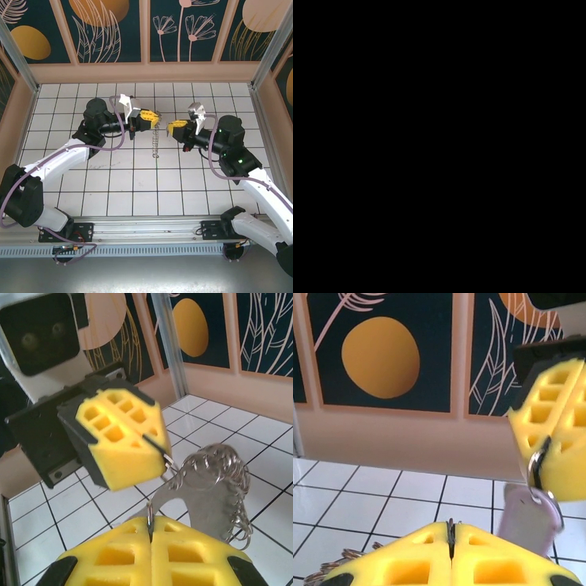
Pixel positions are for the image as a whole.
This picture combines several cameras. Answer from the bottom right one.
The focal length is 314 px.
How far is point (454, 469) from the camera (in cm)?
77.2
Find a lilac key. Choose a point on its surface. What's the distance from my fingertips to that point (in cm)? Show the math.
Where the fingertips would meet: at (449, 540), depth ≈ 9.4 cm
Lilac key: at (533, 522), depth ≈ 11.2 cm
Ahead = object depth − fingertip depth = 11.2 − 9.4 = 1.8 cm
Right of the fingertips ≈ 3.1 cm
Down from the fingertips ≈ 0.0 cm
Straight-line distance = √(ahead² + right² + down²) = √(1.8² + 3.1² + 0.0²) = 3.6 cm
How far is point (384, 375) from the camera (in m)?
0.702
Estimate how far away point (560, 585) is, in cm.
6.0
